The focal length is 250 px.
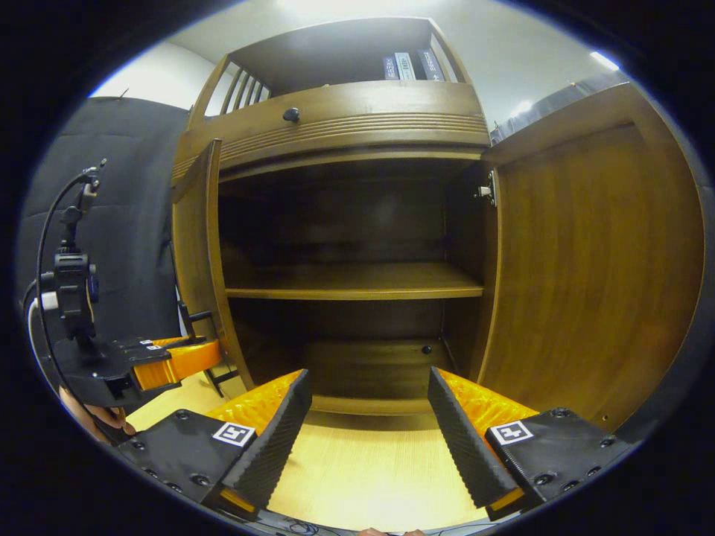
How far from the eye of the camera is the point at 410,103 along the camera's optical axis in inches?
8.87

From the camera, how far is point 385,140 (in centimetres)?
23.9

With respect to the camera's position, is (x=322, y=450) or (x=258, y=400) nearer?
(x=258, y=400)

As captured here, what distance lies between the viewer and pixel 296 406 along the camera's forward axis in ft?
0.362

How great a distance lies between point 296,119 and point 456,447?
37.6 centimetres

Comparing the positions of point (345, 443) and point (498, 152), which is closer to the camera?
point (498, 152)

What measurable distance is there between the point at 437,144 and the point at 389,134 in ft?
0.190

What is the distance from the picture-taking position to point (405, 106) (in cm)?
22.7

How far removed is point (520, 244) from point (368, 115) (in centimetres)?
24.1

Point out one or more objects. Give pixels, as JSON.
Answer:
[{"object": "small knob", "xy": [291, 115]}, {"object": "floor", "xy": [368, 477]}]

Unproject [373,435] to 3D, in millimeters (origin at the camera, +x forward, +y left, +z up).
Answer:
(326, -24, -335)

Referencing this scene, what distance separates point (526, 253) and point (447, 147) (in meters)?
0.164

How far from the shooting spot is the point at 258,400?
99 millimetres

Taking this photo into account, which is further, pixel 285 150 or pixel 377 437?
pixel 377 437

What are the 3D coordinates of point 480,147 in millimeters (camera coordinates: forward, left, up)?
(227, -145, 167)

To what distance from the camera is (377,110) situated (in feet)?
0.769

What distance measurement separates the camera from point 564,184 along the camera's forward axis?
0.388 ft

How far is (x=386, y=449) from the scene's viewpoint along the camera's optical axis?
28.6 centimetres
